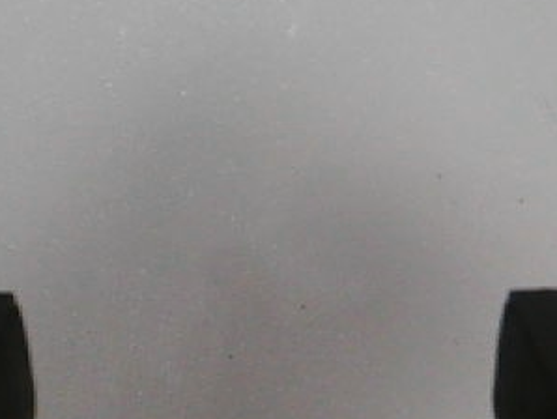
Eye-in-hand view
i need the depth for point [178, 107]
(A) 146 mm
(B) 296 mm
B
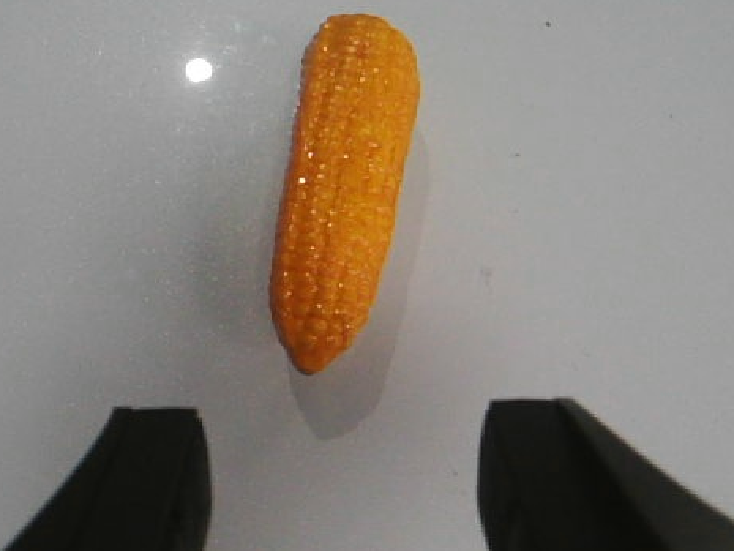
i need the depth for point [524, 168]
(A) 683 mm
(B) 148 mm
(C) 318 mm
C
